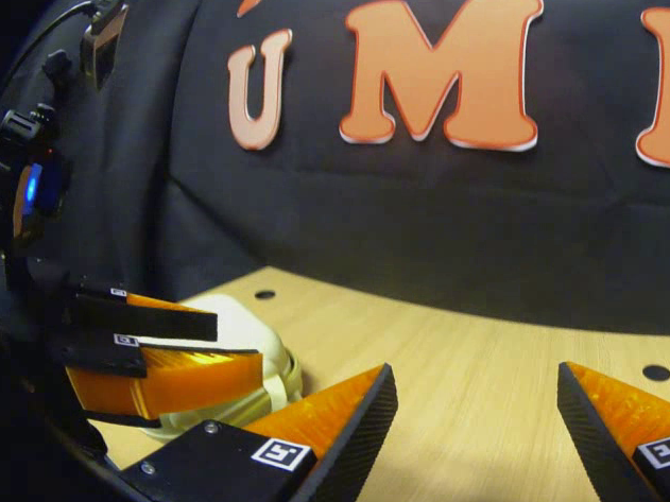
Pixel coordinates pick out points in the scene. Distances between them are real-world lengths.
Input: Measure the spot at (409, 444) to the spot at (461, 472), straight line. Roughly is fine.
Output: 8 cm
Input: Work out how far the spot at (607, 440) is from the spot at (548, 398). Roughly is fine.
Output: 43 cm
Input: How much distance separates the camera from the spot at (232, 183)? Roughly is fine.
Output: 93 cm
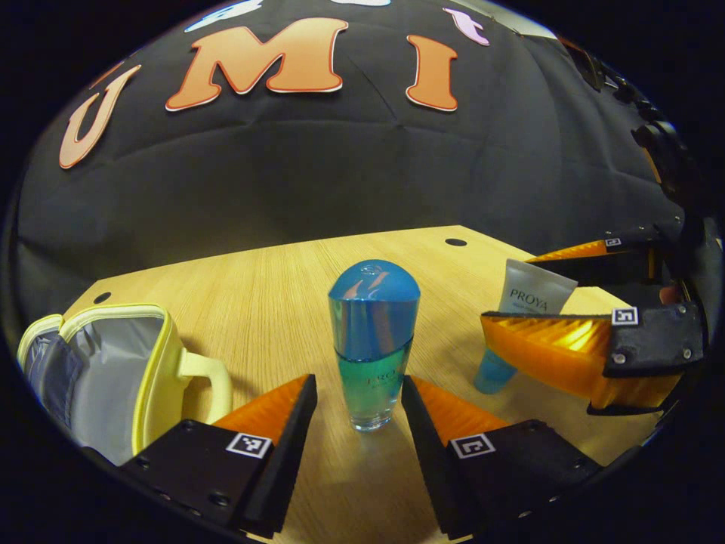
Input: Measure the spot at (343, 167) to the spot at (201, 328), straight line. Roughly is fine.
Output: 47 cm
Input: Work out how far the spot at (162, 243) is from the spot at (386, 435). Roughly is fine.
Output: 63 cm
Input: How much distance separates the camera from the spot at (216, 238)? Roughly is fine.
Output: 49 cm
